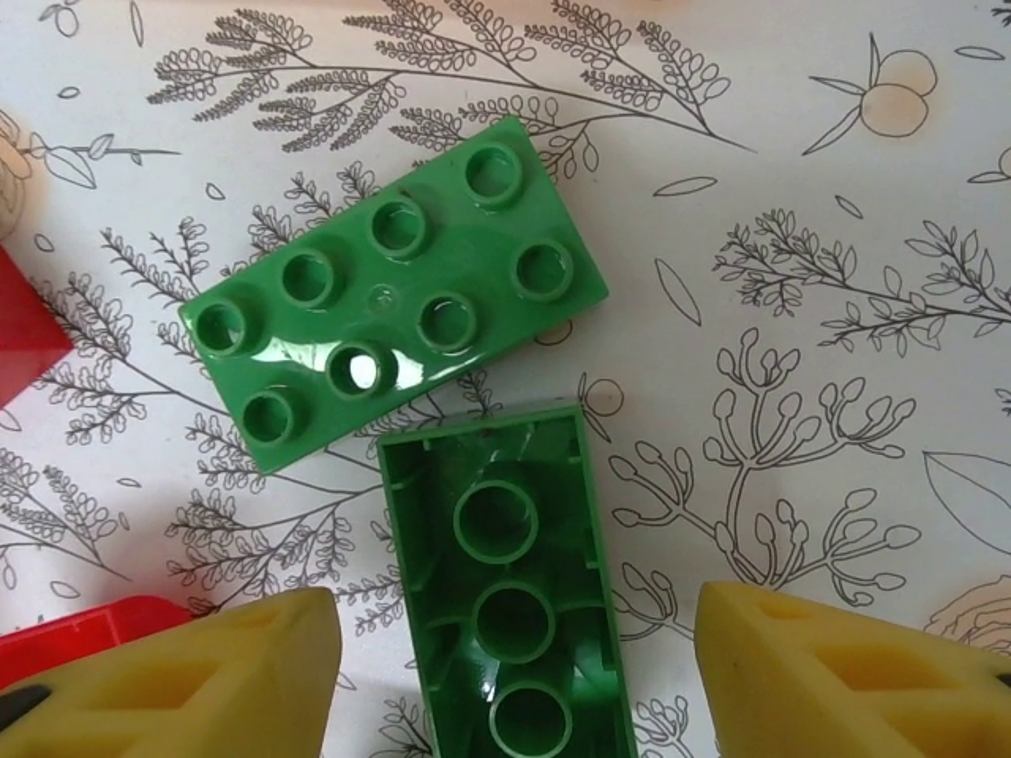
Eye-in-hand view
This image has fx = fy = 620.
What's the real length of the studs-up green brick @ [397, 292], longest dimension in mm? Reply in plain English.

The maximum extent of the studs-up green brick @ [397, 292] is roughly 62 millimetres.

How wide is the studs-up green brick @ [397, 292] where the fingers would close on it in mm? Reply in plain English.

Width-wise, the studs-up green brick @ [397, 292] comes in at 31 millimetres.

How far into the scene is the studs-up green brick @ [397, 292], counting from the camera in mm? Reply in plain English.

The studs-up green brick @ [397, 292] appears at a camera distance of 95 millimetres.

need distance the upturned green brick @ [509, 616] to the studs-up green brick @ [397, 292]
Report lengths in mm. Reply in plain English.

The straight-line distance between the upturned green brick @ [509, 616] and the studs-up green brick @ [397, 292] is 57 millimetres.

